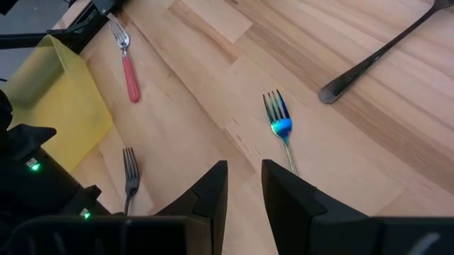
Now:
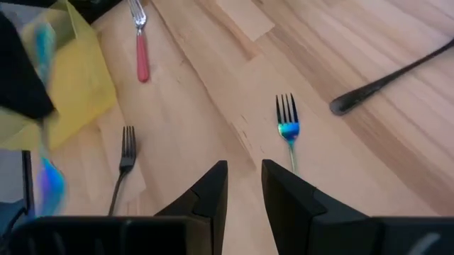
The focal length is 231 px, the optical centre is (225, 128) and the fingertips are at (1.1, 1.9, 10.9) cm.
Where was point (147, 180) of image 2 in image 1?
[153, 198]
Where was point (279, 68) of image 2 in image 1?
[263, 65]
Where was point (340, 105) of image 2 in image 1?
[329, 92]
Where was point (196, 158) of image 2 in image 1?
[195, 169]
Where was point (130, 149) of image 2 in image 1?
[133, 170]
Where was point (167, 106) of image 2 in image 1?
[161, 122]
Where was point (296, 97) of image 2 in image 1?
[284, 91]
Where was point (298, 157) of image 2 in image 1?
[294, 154]
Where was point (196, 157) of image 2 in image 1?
[195, 168]
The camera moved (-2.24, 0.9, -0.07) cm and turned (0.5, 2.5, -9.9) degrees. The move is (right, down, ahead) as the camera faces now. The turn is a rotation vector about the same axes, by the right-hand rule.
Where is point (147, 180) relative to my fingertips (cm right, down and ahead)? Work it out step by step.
In image 1: (153, 198)
Lens distortion: small
Corrected for the turn = (153, 198) rotated by (-0.5, -2.5, 9.9) degrees = (130, 187)
Parallax in x = 130 − 147 = -17 px
Pixels from centre = 130 − 225 = -95 px
Depth = (focal length × move right − pixels from centre × move ahead) ÷ parallax = (231 × (-2.24) − (-95) × (-0.07)) ÷ (-17) = (-517.44 − 6.65) ÷ (-17) = -524.09 ÷ (-17) = 30.8 cm
Right of the camera = (x − centre x) × depth ÷ focal length = (147 − 225) × 30.8 ÷ 231 = -10.4 cm
Down from the camera = (y − centre y) × depth ÷ focal length = (180 − 128) × 30.8 ÷ 231 = 6.9 cm
Offset = (right, down, depth) − fingertips = (-10.4, 6.9, 30.8) − (1.1, 1.9, 10.9) = (-11.5, 5.0, 19.9) cm
Would the fingertips close on that exact spot? no
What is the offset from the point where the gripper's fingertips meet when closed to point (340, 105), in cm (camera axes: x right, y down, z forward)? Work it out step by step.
In image 1: (329, 92)
Lens distortion: small
Corrected for the turn = (329, 92) rotated by (-0.5, -2.5, 9.9) degrees = (321, 112)
Parallax in x = 321 − 340 = -19 px
Pixels from centre = 321 − 225 = 96 px
Depth = (focal length × move right − pixels from centre × move ahead) ÷ parallax = (231 × (-2.24) − 96 × (-0.07)) ÷ (-19) = (-517.44 − (-6.72)) ÷ (-19) = -510.72 ÷ (-19) = 26.9 cm
Right of the camera ≈ 13.6 cm
Down from the camera ≈ -2.8 cm
Offset = (right, down, depth) − fingertips = (13.6, -2.8, 26.9) − (1.1, 1.9, 10.9) = (12.5, -4.7, 16.0) cm
Would the fingertips close on that exact spot? no
